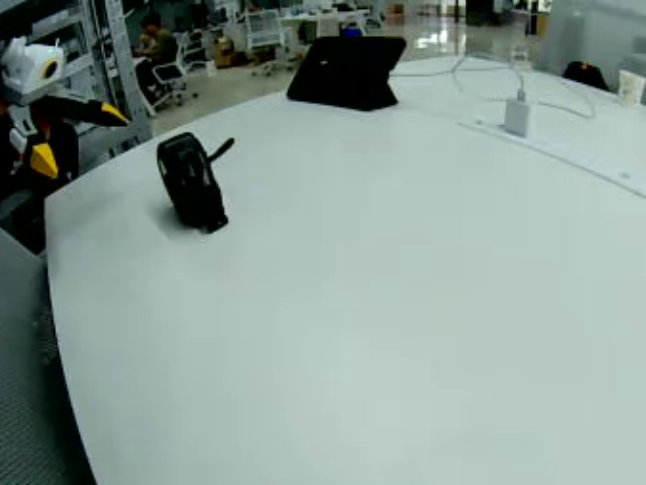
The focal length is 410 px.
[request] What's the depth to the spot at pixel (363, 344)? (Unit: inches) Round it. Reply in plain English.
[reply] About 10 inches.
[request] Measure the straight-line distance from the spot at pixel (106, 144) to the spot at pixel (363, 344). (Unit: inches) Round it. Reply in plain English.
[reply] That's roughly 49 inches.
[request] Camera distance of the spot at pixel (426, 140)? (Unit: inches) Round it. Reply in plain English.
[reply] Roughly 20 inches.
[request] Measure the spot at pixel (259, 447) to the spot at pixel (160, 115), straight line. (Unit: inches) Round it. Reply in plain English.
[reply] The distance is about 159 inches.
